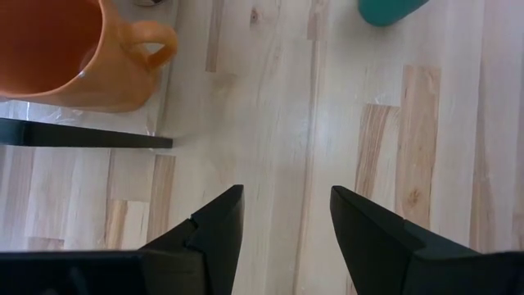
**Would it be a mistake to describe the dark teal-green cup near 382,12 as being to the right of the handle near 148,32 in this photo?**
no

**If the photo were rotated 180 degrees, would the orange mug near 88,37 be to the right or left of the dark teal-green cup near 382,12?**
right

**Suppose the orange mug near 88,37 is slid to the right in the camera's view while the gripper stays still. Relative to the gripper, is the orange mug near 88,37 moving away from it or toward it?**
toward it

